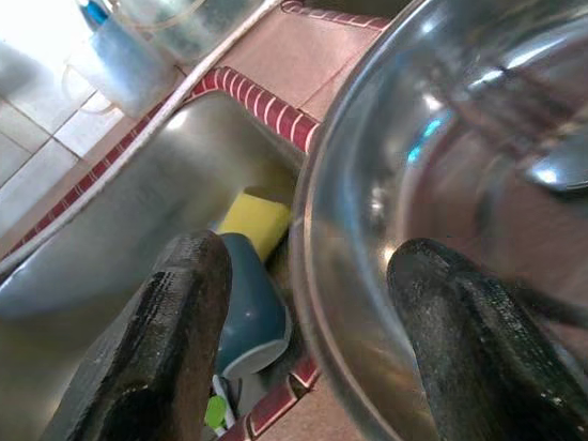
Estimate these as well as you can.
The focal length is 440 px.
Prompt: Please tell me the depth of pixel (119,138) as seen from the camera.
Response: About 421 mm

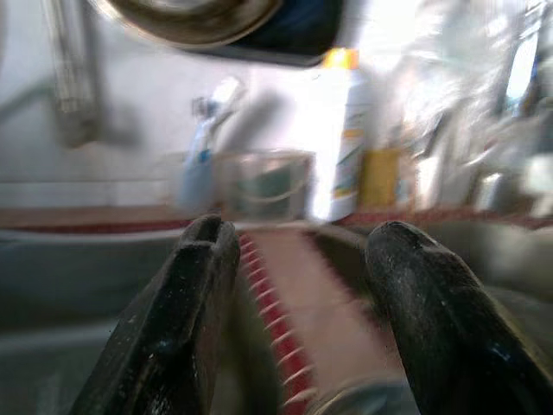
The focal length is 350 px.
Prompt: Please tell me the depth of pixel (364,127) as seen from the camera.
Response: About 468 mm

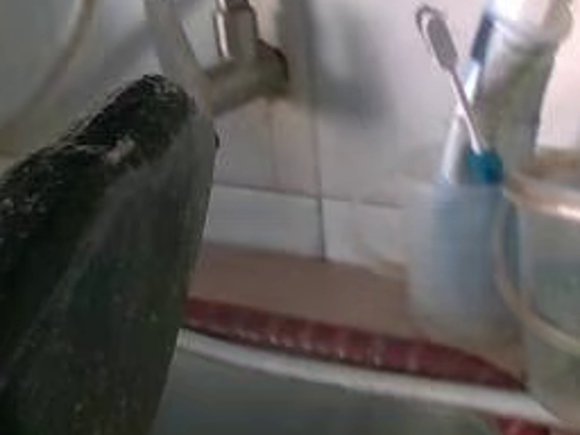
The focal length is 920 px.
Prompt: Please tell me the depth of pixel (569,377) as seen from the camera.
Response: About 330 mm

